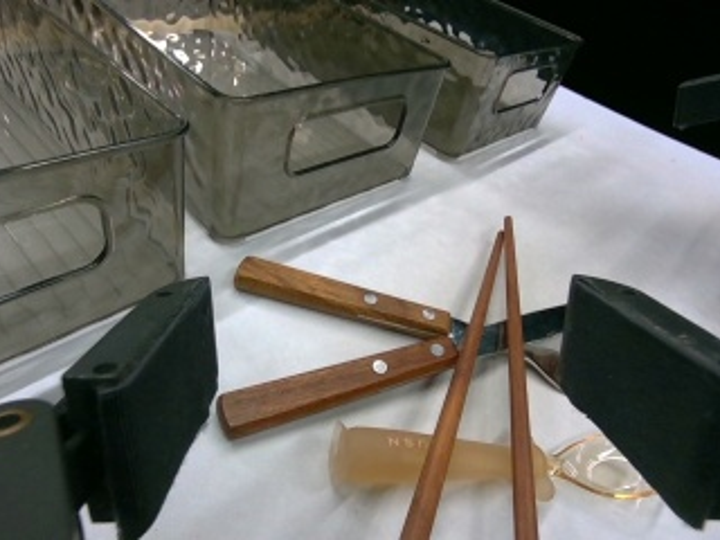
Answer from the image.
- Which is closest to the camera between pixel (480, 327) and pixel (550, 158)?
- pixel (480, 327)
- Which is closest to the camera between pixel (534, 343) and pixel (169, 190)?
- pixel (169, 190)
- Which is closest to the camera between pixel (482, 190) and pixel (583, 430)?
- pixel (583, 430)
